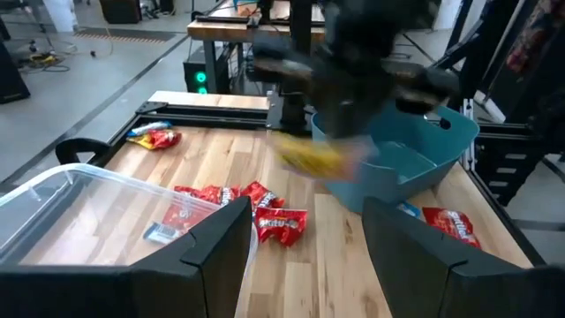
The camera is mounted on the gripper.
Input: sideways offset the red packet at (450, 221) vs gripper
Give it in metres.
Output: 0.26 metres right.
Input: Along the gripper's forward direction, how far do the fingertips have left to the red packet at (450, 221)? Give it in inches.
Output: Close to 12 inches.
